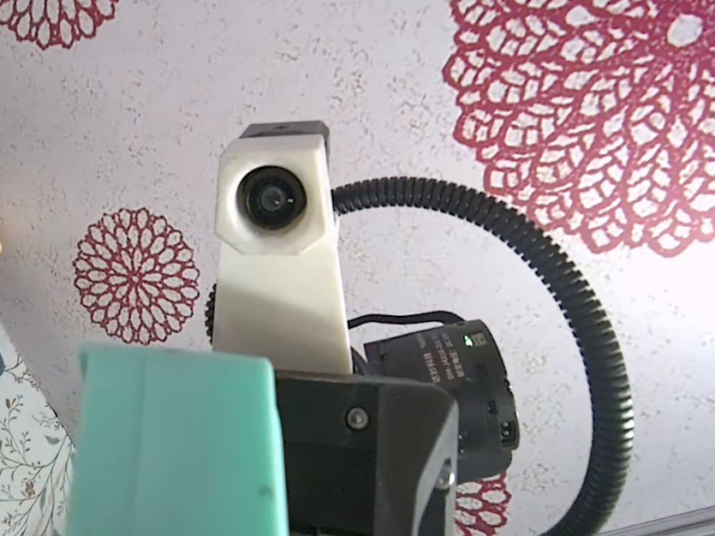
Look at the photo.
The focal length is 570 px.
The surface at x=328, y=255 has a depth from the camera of 18.8 centimeters.
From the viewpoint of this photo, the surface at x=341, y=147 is 64.6 centimeters away.
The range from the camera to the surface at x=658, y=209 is 66.7 centimeters.
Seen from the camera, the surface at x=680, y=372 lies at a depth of 71.3 centimeters.
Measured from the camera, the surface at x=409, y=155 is 64.8 centimeters away.
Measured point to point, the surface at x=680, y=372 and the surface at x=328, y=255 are 62.0 centimeters apart.
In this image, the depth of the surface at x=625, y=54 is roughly 63.1 centimeters.
